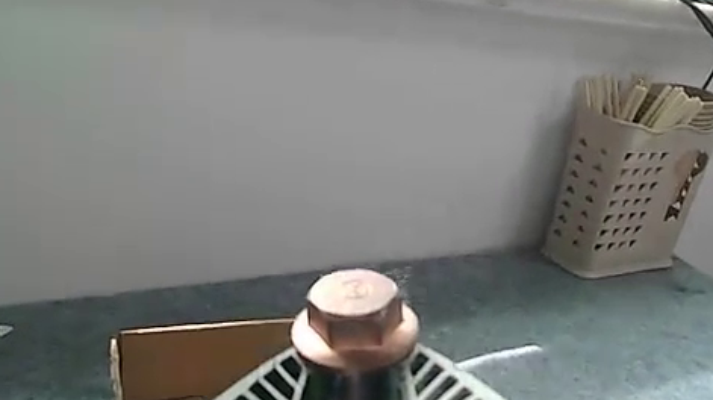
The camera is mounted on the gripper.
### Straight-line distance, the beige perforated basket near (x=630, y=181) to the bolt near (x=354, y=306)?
22.6 inches

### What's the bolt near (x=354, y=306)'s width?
0.6 inches

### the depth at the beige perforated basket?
25.0 inches

